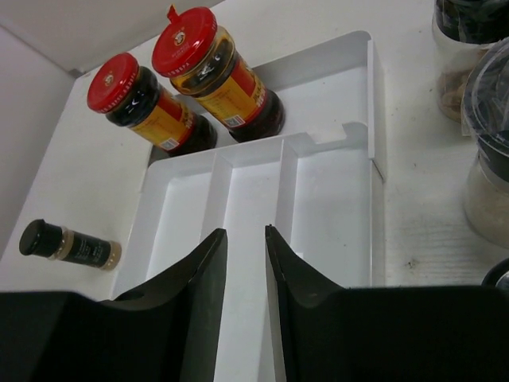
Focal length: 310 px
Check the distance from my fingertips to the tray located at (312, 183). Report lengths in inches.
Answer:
6.2 inches.
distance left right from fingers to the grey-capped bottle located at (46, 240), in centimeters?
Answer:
22.2 centimeters left.
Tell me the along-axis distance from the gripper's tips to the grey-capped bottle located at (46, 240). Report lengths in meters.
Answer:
0.098 meters.
